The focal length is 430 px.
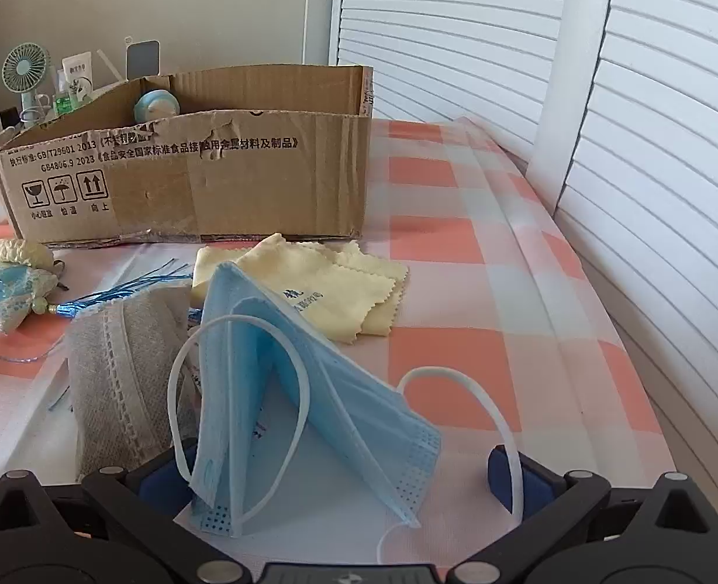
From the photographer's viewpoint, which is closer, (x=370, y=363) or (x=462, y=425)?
(x=462, y=425)

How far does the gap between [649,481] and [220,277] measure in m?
0.185

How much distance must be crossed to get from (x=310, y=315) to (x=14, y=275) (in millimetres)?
180

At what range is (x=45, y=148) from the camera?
20.5 cm

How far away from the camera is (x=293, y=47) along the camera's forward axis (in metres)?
0.946

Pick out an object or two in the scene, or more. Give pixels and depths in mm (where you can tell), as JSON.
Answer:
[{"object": "grey mask", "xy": [122, 371], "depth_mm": 144}, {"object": "yellow cloth", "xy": [318, 289], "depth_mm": 216}, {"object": "blue face mask", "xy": [300, 389]}]

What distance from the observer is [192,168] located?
225 mm

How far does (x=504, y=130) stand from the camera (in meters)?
0.479

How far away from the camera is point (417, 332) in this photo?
201 mm

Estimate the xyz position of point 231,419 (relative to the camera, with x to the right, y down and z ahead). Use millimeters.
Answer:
(-35, 35, 113)

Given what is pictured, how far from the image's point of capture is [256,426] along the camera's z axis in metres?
0.152

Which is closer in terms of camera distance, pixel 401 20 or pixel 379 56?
pixel 401 20

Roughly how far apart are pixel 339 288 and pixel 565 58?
0.304 meters

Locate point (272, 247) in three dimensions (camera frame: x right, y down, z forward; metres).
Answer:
(-0.048, -0.025, 0.239)

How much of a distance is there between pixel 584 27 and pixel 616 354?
282mm

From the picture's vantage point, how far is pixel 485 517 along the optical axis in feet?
0.424

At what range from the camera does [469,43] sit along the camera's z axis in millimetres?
495

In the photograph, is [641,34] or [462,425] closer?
[462,425]
